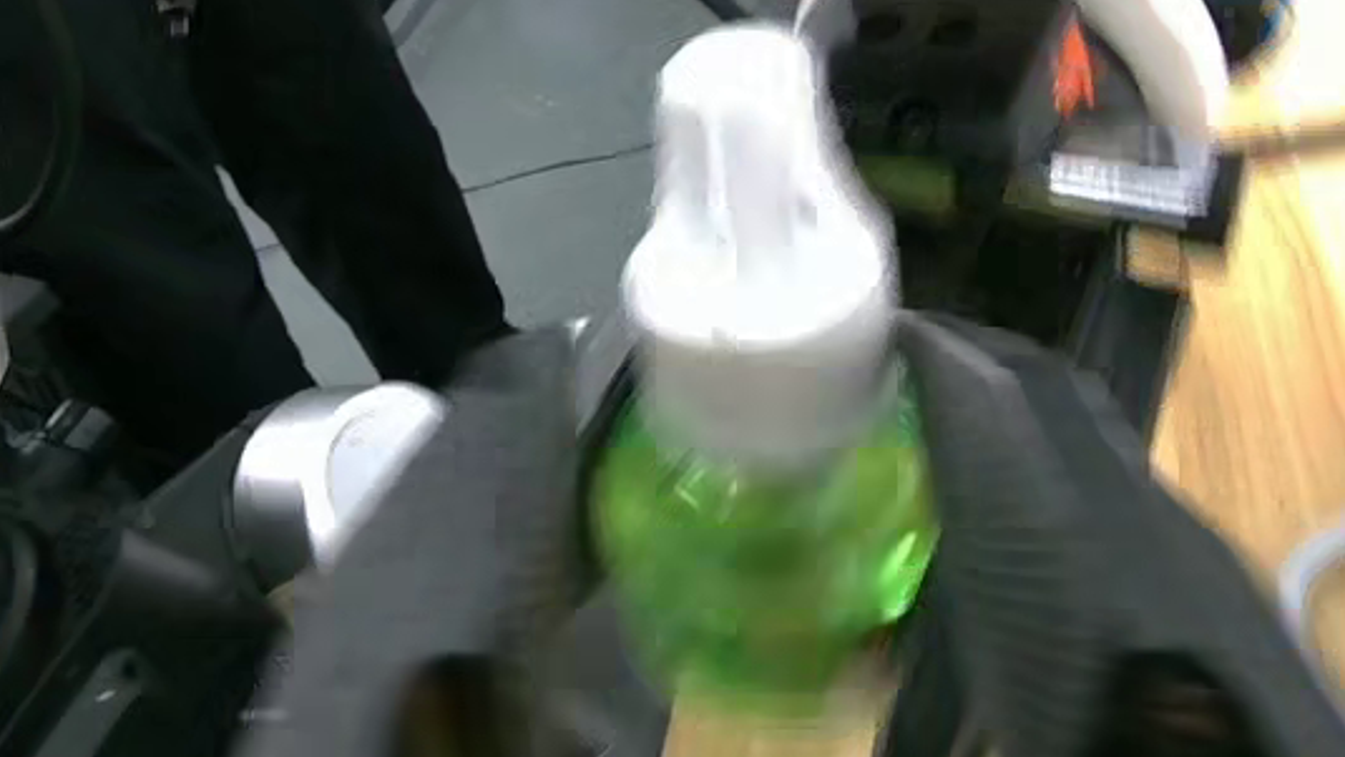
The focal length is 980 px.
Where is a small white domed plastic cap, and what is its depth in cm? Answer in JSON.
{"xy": [760, 282], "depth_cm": 8.9}
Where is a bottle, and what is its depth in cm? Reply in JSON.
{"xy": [760, 499], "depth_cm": 9.5}
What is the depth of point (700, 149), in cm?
9.0
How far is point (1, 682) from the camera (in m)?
0.233
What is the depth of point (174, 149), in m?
0.681
